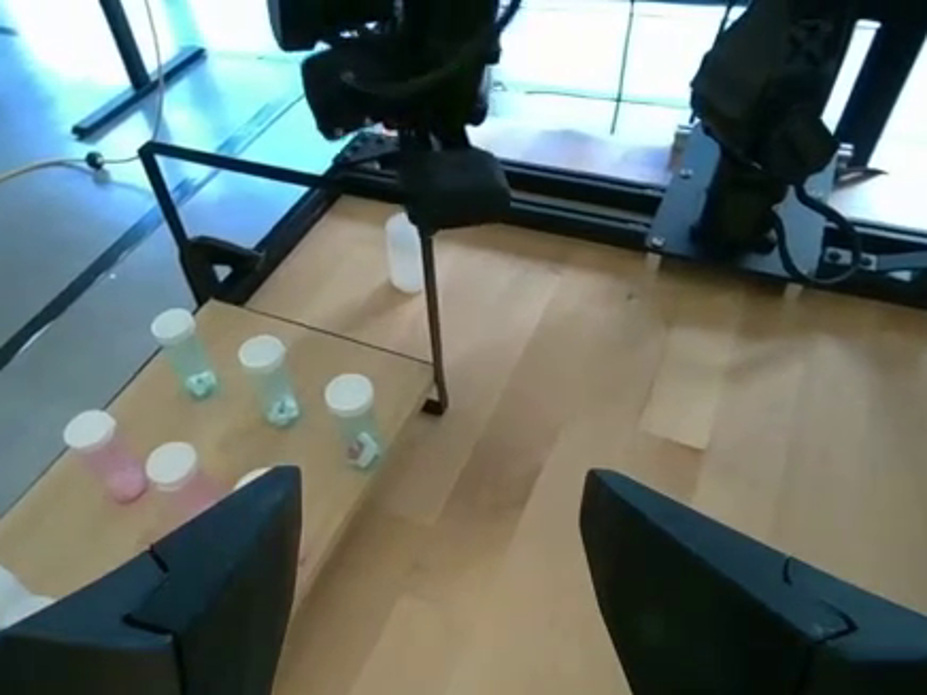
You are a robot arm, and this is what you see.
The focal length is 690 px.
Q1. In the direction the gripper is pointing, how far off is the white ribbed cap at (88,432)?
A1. 25.1 centimeters.

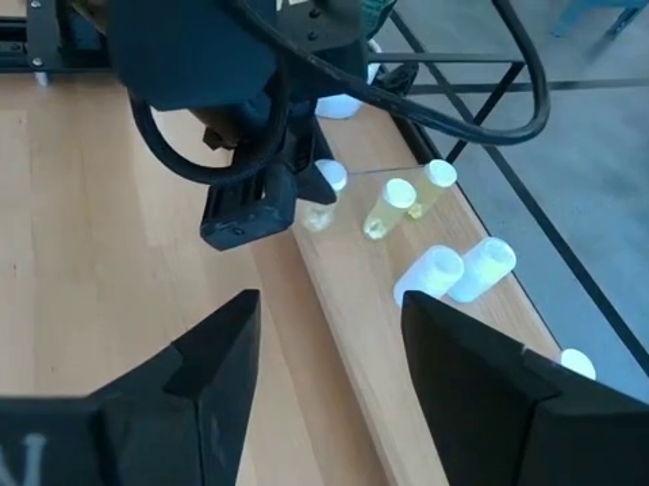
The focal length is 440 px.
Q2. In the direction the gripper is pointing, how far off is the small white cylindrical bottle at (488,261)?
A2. 22.7 centimeters.

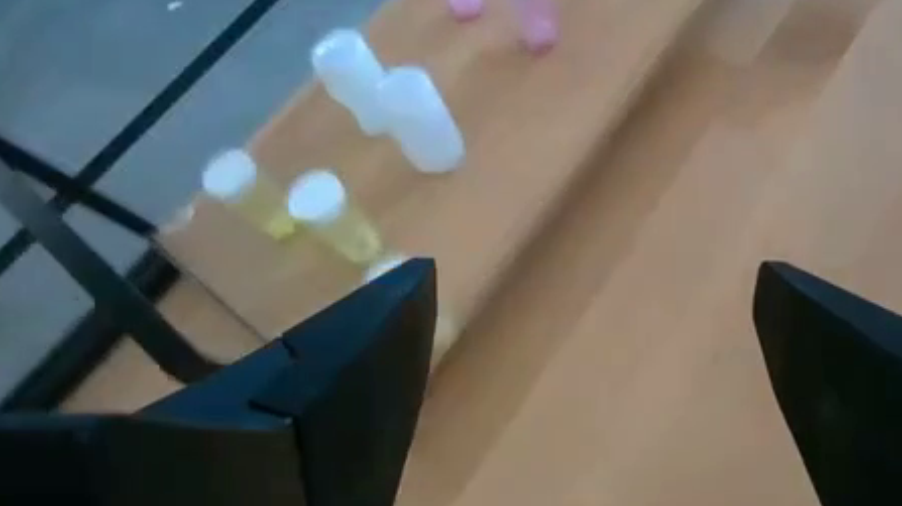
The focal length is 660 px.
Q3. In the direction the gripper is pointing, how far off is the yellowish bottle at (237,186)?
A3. 21.1 centimeters.

